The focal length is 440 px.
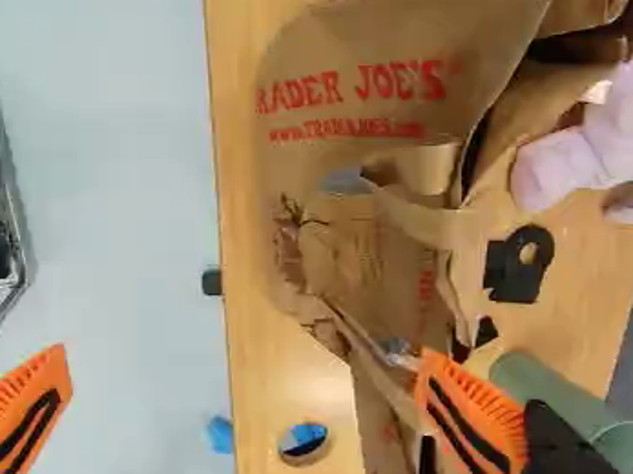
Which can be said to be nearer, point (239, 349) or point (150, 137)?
point (239, 349)

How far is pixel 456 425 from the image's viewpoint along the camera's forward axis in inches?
4.58

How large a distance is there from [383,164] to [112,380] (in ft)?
3.955

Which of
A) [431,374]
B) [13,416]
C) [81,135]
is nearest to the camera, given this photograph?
[13,416]

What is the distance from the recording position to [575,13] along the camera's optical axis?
0.606 feet

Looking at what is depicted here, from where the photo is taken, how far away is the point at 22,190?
3.209ft

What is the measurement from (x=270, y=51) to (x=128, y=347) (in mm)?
1027

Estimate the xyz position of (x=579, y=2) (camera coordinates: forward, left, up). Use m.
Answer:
(0.183, -0.094, 0.085)

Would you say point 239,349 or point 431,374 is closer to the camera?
point 431,374

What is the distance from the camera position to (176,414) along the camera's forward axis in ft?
4.150

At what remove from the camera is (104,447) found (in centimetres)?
122.9

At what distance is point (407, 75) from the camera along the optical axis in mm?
277

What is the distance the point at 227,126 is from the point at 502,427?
0.419m

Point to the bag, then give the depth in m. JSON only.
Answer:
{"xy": [380, 113], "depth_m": 0.314}

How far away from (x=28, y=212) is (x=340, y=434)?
907mm

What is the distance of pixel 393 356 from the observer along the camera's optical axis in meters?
0.251

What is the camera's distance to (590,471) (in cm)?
9.1

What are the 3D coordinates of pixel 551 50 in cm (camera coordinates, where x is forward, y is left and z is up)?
(20.9, -9.7, 7.9)
